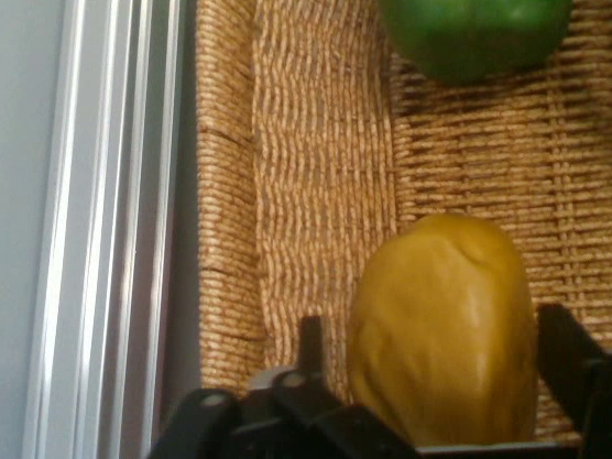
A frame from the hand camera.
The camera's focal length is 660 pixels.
measured depth of the yellow pepper located at (444, 323) - 19 centimetres
range the basket floor located at (574, 164) to the yellow pepper located at (444, 323) - 8 centimetres
closer: pixel (55, 137) or pixel (236, 183) - Pixel (236, 183)
the green pepper located at (473, 12) distance to camera - 20 centimetres
